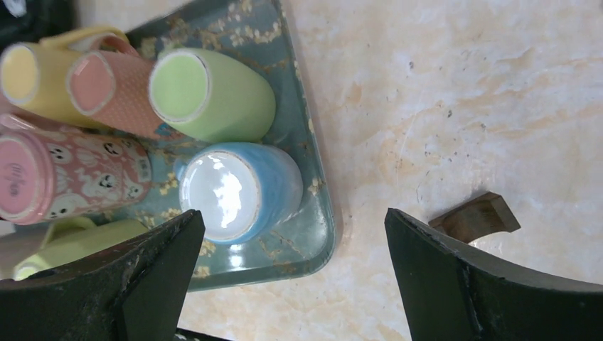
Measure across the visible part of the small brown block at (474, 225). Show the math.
Actual span ≈ 3.1 cm
Edges: (463, 203), (480, 237)
Span in the image = √((480 - 463)² + (237 - 203)²) = 38 px
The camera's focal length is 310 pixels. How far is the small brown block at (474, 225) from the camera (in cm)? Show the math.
Distance = focal length × actual span / span in the image = 310 × 3.1 / 38 = 25.3 cm
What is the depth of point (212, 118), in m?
0.238
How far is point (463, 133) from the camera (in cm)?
27.2
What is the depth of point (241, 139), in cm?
28.8
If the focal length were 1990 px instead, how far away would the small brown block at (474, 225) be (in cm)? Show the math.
Distance = focal length × actual span / span in the image = 1990 × 3.1 / 38 = 162.3 cm
